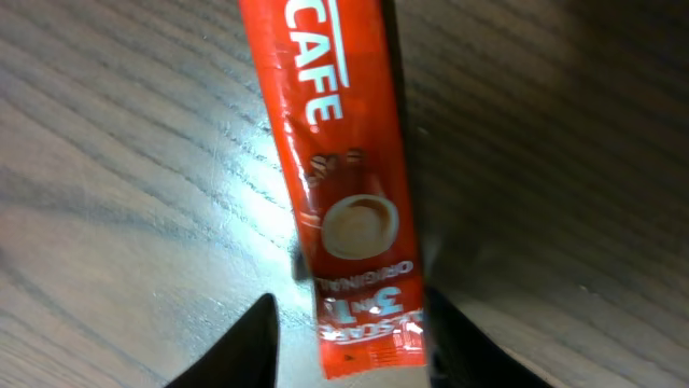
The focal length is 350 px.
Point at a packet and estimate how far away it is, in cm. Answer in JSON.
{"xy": [317, 38], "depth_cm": 6.8}
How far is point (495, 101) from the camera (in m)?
0.078
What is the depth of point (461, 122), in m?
0.081
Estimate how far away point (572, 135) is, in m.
0.078
